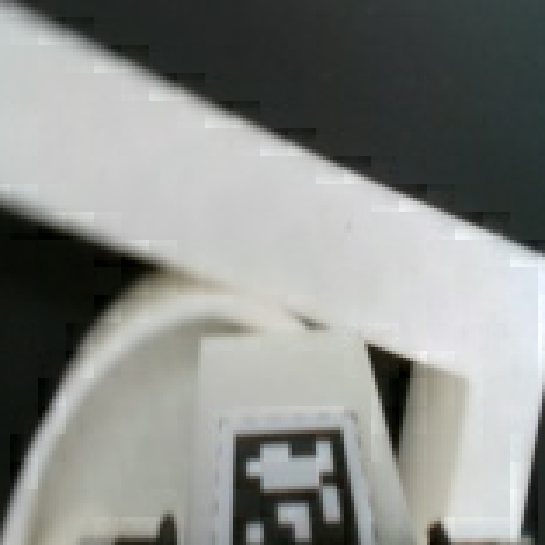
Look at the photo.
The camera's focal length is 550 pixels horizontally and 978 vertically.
Where along the depth axis is the point at (x=19, y=362), counting from the camera? Use cm. No need to be exact. Just the number.

15

Work out how far the point at (x=123, y=60) is from the camera's viewpoint. Use cm. No need to be exact. Just the number.

14

In three-dimensional space, how far apart are the point at (x=123, y=60) and the point at (x=178, y=393)? Use cm. No need to be exact. Just the number.

5

Estimate the camera's range to the point at (x=397, y=74). Use cm. No need to be exact. Just the number.

15

